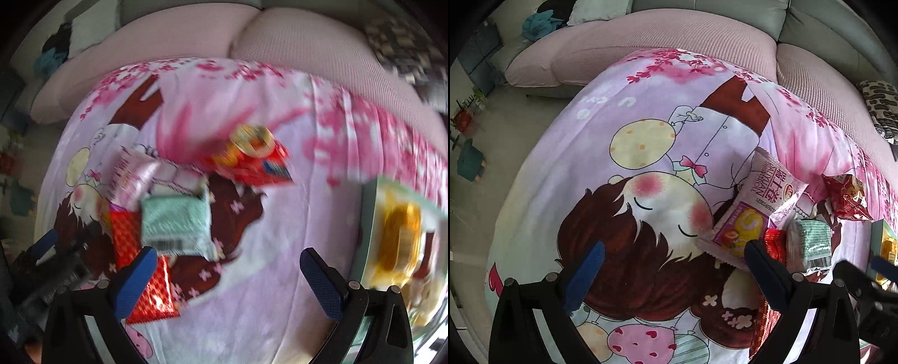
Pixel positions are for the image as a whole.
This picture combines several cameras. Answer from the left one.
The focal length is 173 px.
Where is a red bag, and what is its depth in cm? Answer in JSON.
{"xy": [252, 160], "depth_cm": 12.6}
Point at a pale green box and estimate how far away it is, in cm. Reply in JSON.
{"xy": [369, 224], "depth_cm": 12.7}
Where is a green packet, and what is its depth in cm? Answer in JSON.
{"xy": [177, 221], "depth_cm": 14.1}
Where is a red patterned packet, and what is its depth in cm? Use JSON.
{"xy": [127, 236], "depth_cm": 14.4}
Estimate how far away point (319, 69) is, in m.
0.21
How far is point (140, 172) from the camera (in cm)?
15.0
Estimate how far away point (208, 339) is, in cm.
14.0
